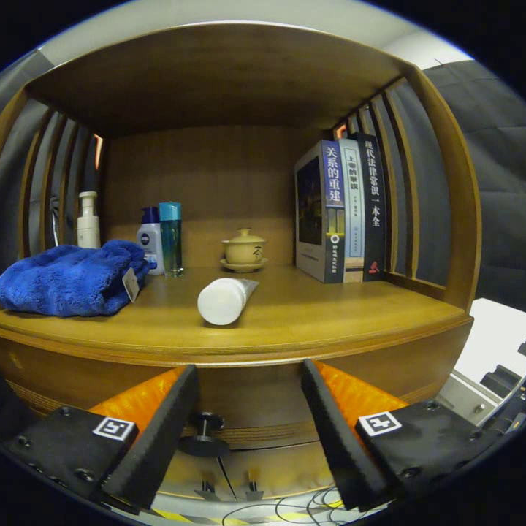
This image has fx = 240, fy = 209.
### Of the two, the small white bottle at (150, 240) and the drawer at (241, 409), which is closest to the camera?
drawer

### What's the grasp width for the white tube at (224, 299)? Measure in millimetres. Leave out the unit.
36

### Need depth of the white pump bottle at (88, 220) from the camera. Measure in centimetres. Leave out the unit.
37.7

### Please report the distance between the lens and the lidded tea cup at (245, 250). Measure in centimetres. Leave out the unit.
42.8

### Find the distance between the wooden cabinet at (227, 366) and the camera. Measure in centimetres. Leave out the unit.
14.6

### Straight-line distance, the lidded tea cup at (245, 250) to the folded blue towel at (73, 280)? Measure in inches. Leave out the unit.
11.7

